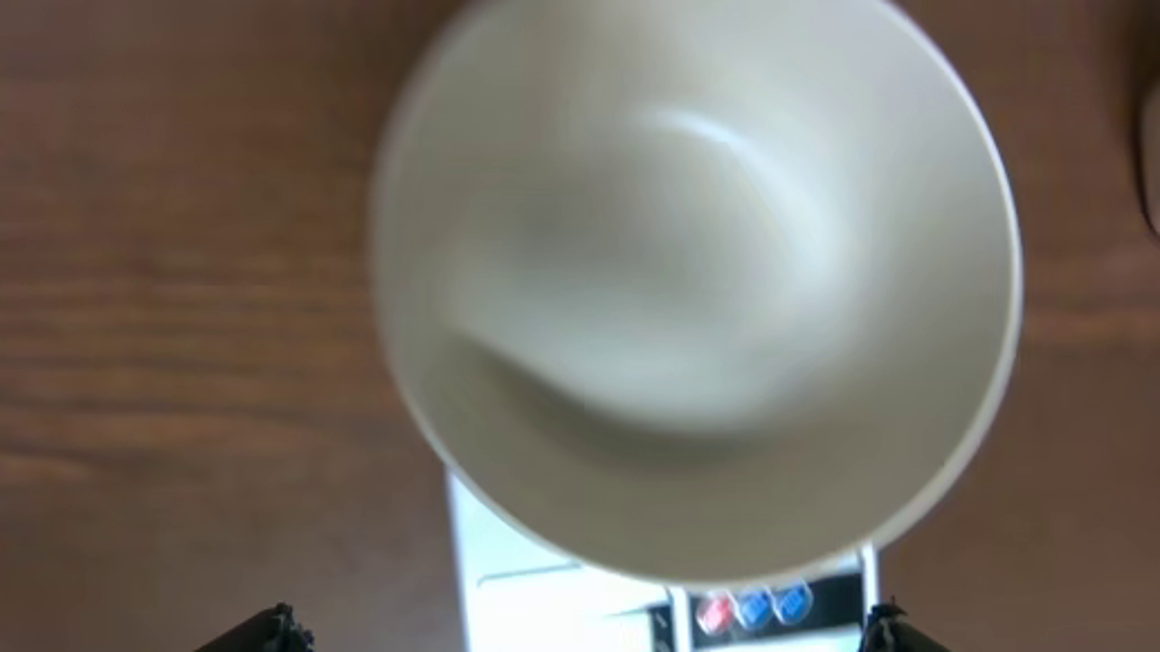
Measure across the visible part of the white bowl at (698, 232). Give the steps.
True size: about 16.2 cm
Edges: (376, 292), (1019, 292)
Size in the image = 1019 - 376 = 643 px
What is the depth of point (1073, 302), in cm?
30.9
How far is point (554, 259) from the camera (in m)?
0.239
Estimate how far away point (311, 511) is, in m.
0.263
